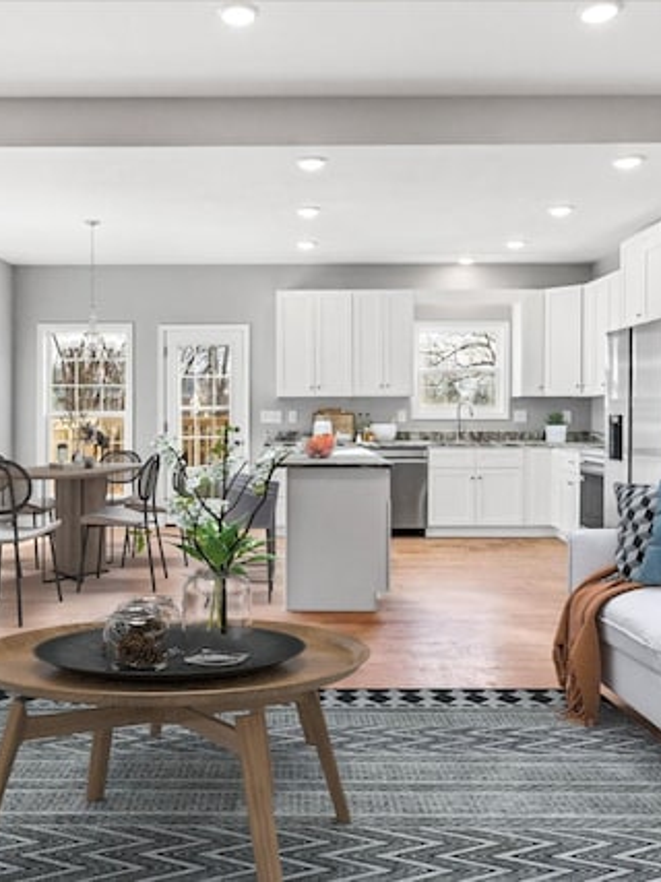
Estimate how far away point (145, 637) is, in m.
2.287
